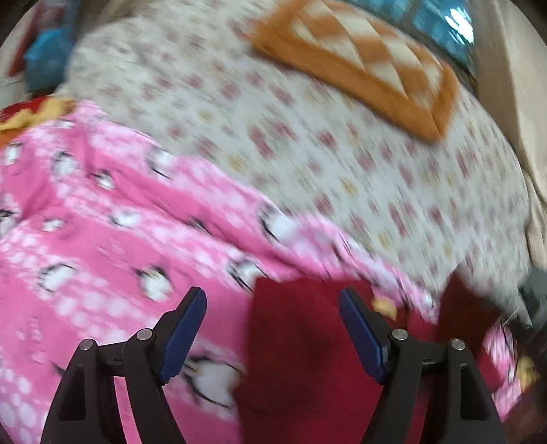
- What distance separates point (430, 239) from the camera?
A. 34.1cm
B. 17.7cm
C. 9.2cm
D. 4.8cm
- A
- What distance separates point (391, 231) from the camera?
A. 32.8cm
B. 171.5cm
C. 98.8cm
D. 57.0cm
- A
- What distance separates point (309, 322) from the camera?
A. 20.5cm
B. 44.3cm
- A
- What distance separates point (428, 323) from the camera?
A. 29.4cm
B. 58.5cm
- A
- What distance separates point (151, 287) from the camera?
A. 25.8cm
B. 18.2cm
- B
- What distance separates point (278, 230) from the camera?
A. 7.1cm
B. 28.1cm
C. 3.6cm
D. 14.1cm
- B
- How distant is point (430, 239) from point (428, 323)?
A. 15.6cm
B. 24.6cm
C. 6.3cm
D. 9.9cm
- A
